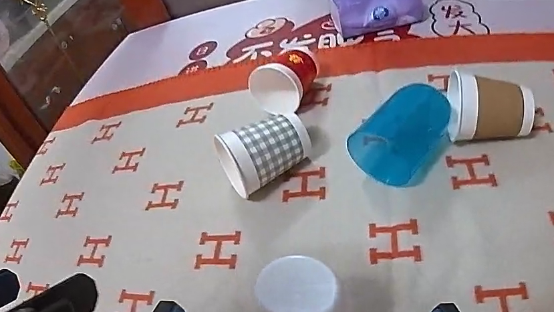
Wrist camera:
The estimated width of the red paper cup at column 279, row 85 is 0.062 m.
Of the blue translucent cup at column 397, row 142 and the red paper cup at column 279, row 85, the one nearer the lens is the blue translucent cup.
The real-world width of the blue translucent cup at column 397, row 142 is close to 0.075 m.
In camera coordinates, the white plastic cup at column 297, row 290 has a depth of 0.260 m.
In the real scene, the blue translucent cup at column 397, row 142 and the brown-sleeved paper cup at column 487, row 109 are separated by 0.105 m, point to point.
